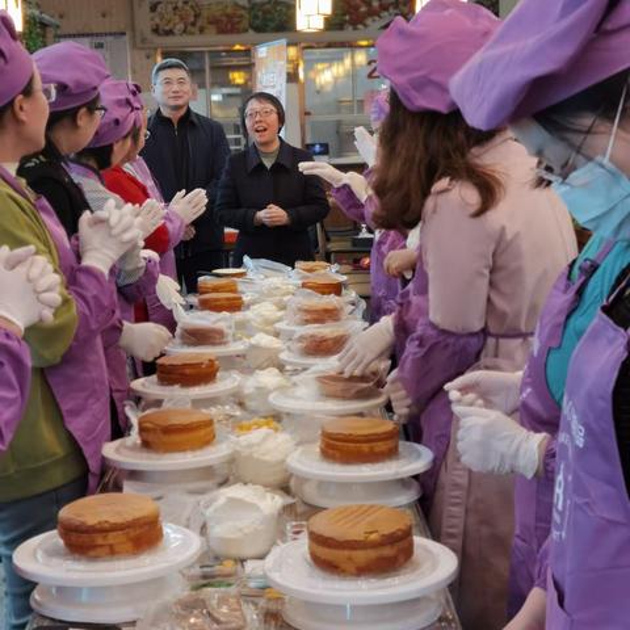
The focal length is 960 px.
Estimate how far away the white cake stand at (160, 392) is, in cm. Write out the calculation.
Endpoints: (132, 390), (241, 384)
Actual size ≈ 28.9 cm
Size in the image = √((241 − 132)² + (390 − 384)²) = 109 px
Depth = focal length × actual size / size in the image = 960 × 28.9 / 109 = 254.5 cm
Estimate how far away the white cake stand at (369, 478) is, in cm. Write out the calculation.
Endpoints: (287, 469), (432, 465)
Actual size ≈ 28.4 cm
Size in the image = √((432 − 287)² + (469 − 465)²) = 145 px
Depth = focal length × actual size / size in the image = 960 × 28.4 / 145 = 188.0 cm
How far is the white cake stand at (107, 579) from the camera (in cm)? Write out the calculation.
Endpoints: (14, 563), (202, 549)
Actual size ≈ 29.5 cm
Size in the image = √((202 − 14)² + (563 − 549)²) = 189 px
Depth = focal length × actual size / size in the image = 960 × 29.5 / 189 = 149.8 cm
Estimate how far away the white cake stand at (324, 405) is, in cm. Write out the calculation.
Endpoints: (268, 399), (384, 403)
Actual size ≈ 28.6 cm
Size in the image = √((384 − 268)² + (403 − 399)²) = 116 px
Depth = focal length × actual size / size in the image = 960 × 28.6 / 116 = 236.7 cm
